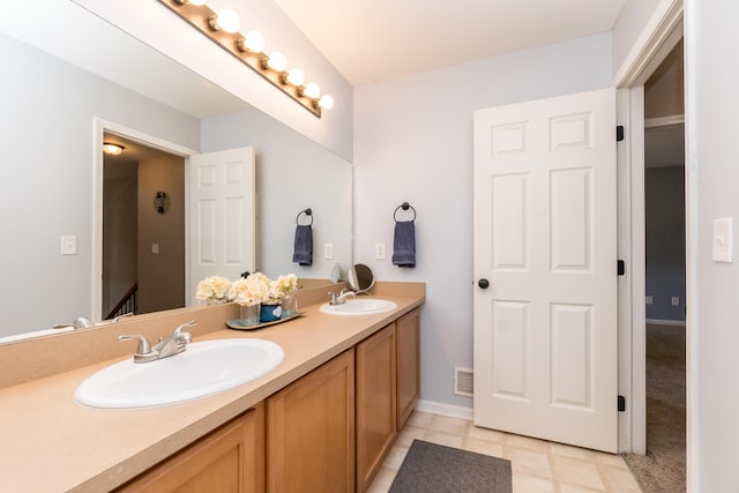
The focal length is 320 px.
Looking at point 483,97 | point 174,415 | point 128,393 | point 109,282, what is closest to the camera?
point 174,415

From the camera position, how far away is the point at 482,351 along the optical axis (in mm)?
1975

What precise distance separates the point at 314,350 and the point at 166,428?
50cm

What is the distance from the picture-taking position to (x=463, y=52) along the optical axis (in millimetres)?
2004

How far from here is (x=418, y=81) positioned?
2230mm

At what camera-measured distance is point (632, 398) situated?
1.72 m

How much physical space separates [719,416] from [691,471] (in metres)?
0.27

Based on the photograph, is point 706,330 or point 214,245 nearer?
point 706,330

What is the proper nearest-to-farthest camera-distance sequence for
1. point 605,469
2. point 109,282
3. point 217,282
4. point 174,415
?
1. point 174,415
2. point 109,282
3. point 217,282
4. point 605,469

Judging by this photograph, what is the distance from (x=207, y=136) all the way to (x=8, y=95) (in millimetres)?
578

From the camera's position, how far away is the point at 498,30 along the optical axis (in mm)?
1805

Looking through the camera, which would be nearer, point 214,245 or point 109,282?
point 109,282

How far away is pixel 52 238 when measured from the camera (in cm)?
88

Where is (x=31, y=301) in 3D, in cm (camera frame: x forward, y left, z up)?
(84, 88, -14)

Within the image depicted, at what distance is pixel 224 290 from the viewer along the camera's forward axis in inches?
53.2

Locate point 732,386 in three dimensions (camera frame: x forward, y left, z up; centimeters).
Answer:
(85, -95, -36)

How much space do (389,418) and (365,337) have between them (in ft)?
1.93

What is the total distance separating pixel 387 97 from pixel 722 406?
224 cm

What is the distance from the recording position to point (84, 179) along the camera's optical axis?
95cm

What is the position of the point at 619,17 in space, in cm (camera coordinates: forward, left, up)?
(169, -130, 119)

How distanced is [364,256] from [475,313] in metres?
0.85

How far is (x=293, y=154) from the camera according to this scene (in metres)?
1.85

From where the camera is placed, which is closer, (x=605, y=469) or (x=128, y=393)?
(x=128, y=393)
